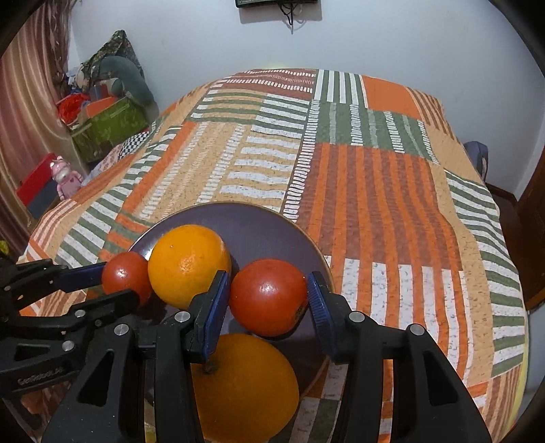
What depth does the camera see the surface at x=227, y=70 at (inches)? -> 37.0 in
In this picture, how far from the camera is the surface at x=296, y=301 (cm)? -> 10.7 cm
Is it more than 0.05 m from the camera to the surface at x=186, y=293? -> Yep
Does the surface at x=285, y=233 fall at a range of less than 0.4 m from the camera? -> Yep
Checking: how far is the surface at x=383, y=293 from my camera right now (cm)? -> 13.4 cm
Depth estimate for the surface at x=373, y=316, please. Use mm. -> 124 mm
